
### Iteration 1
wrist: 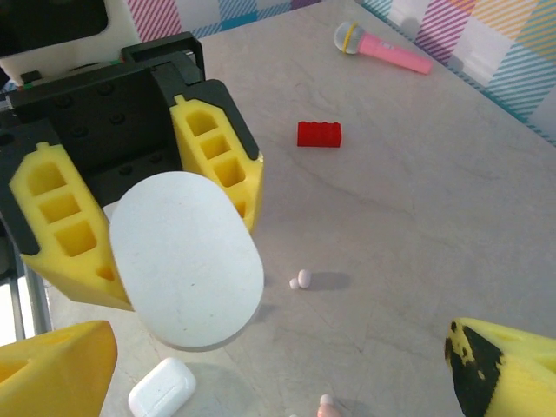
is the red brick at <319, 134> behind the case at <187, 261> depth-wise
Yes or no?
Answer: yes
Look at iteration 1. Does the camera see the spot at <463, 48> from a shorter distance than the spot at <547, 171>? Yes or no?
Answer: no
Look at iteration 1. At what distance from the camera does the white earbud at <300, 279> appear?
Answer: 0.384 m

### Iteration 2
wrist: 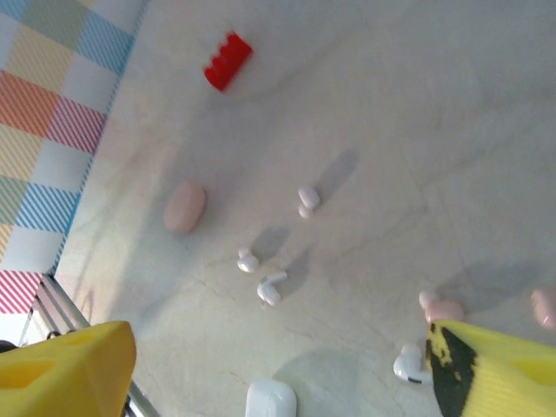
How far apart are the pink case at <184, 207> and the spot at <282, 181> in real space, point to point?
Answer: 0.122 m
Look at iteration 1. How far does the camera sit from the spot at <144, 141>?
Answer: 0.167 m

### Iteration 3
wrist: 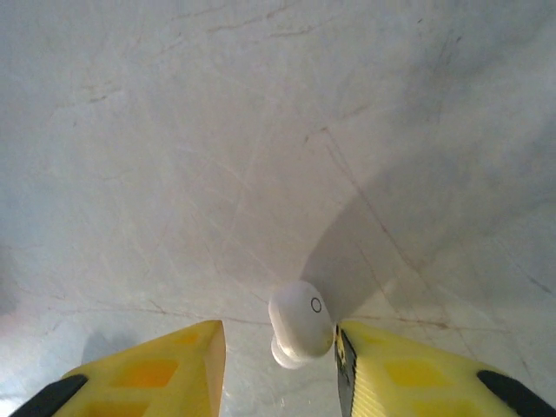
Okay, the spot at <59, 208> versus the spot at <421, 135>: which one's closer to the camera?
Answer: the spot at <421, 135>
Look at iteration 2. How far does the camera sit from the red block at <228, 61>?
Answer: 0.403 m
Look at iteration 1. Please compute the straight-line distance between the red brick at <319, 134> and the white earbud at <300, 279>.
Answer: 0.221 m
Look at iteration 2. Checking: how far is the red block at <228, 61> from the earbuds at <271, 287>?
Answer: 0.270 m
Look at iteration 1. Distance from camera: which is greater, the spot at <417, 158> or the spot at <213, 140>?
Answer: the spot at <417, 158>
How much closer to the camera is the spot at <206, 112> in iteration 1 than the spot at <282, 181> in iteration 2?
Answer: 0.190 m
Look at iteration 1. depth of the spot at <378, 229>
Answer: 0.429 m
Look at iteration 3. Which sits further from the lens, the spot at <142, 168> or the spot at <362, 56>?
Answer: the spot at <142, 168>
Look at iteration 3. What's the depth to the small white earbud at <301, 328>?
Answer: 0.089 m
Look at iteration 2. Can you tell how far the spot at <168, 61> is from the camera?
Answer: 0.545 m
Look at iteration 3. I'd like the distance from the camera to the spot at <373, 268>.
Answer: 0.090 m
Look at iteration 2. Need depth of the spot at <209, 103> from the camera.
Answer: 0.439 m
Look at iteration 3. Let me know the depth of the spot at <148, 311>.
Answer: 0.134 m
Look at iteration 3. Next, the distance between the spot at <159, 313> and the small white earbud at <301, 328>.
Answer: 0.068 m
